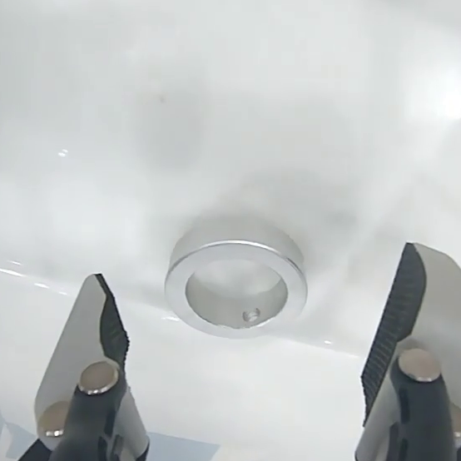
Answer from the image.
the flange at (235, 277) width (real): 5.3 cm
lens-to-flange at (235, 277) distance: 16.7 cm
